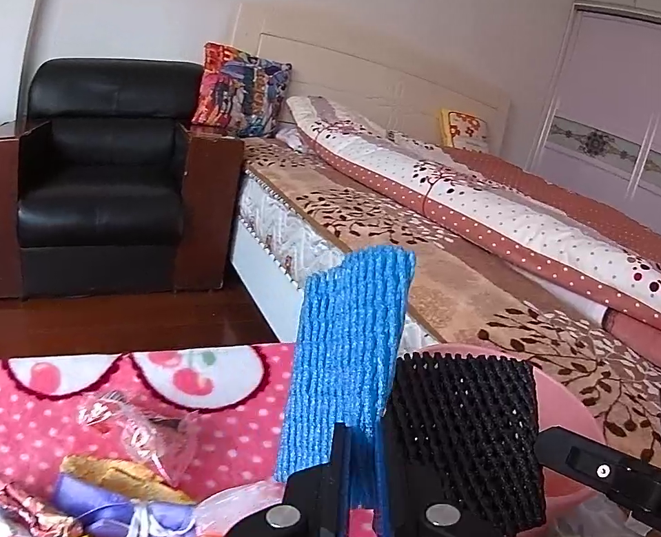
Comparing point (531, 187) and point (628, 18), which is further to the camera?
point (628, 18)

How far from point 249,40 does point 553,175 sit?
7.565ft

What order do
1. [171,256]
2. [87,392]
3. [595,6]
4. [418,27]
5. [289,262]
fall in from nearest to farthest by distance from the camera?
[87,392] < [289,262] < [171,256] < [418,27] < [595,6]

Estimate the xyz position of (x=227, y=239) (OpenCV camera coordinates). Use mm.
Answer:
(-350, -101, 1412)

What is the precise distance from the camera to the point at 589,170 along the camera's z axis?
8.261 ft

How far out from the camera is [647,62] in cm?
202.3

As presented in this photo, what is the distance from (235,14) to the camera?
166.7 cm

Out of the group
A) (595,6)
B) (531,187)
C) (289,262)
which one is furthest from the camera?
(595,6)

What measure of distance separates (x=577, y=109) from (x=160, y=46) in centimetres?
270.3

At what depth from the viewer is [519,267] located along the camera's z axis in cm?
78.0

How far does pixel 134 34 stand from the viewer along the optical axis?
1.52m

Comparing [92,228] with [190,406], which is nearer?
[190,406]

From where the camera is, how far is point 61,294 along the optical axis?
1.20 m

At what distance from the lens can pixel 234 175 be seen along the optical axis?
1326 mm

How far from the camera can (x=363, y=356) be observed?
5.13 inches

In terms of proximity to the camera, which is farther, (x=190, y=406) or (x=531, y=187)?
(x=531, y=187)

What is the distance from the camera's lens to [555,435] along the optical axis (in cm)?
15.6

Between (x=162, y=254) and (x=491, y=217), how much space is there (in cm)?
100.7

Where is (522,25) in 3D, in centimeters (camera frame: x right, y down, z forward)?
(124.3, -170.9, 233.0)

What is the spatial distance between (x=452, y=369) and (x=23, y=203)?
132.0 centimetres

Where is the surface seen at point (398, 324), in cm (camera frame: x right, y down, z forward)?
(2.1, 1.7, 13.1)

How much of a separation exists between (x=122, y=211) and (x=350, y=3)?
1507mm

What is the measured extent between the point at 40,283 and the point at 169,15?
124.9 centimetres
